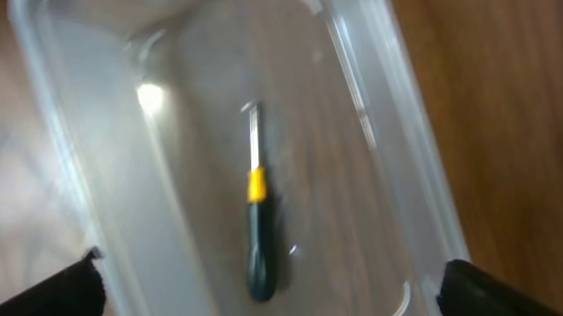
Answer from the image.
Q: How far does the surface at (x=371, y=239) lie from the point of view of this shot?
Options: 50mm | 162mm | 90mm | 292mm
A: 292mm
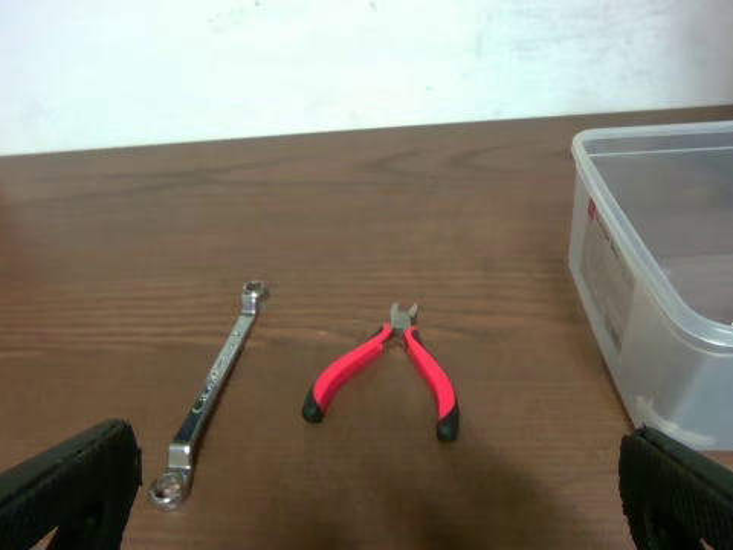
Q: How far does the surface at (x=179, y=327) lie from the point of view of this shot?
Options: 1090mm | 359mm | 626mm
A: 359mm
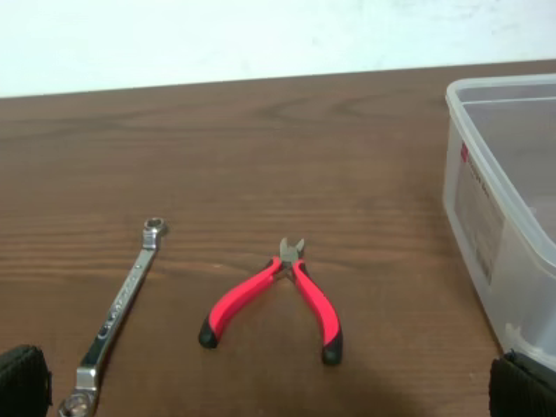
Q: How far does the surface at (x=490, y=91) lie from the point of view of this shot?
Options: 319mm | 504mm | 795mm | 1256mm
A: 319mm
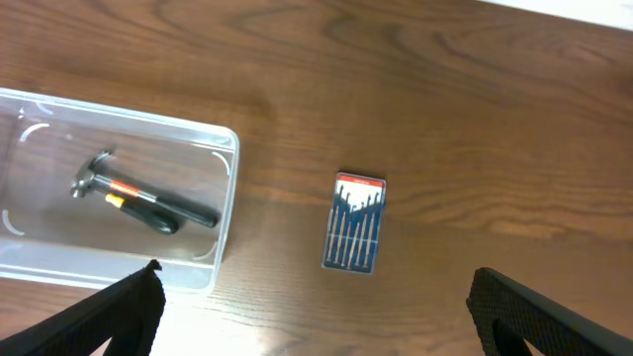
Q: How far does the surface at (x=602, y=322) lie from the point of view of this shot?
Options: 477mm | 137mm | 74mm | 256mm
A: 477mm
